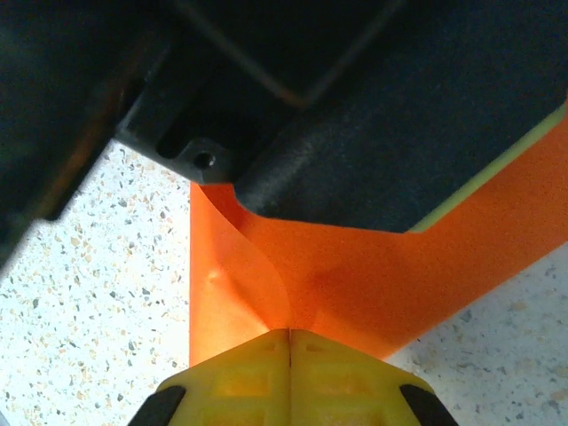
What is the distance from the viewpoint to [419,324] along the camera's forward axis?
0.106 metres

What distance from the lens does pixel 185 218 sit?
0.134m

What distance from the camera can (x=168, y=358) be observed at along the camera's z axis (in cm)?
14.0

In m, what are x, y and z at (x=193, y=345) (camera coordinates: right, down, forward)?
(-0.035, 0.050, 0.134)

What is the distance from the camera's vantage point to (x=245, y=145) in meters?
0.055

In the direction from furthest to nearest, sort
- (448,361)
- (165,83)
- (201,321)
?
(201,321) → (448,361) → (165,83)

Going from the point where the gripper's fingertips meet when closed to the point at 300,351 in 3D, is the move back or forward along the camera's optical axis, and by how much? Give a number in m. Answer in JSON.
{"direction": "back", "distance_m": 0.017}

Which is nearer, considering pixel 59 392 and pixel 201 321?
pixel 201 321

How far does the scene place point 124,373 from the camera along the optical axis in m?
0.148

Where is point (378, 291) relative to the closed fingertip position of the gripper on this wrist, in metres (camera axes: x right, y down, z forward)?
(0.028, -0.011, 0.015)

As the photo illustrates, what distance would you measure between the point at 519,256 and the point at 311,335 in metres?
0.063

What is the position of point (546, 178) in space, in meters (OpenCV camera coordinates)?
(0.071, -0.010, 0.093)

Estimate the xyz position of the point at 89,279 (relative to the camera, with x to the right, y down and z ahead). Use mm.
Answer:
(-87, 28, 152)

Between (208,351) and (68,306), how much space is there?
76 mm

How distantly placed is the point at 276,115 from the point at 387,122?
1.6 cm

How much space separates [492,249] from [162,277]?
11.6 cm

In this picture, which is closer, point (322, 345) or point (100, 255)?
point (322, 345)

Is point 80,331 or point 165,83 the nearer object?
point 165,83

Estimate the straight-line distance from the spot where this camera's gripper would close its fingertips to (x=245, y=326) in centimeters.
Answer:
3.3

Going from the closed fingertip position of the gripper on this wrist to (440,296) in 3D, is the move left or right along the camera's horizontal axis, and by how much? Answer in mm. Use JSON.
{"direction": "right", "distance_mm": 45}

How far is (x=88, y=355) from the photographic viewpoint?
0.509 feet

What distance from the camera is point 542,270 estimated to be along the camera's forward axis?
9.6 cm

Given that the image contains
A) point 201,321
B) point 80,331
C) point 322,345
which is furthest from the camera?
point 80,331

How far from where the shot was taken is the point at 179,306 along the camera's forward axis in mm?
137

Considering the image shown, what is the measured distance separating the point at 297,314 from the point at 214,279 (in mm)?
32

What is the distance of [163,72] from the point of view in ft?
0.140

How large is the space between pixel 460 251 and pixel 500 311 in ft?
0.069
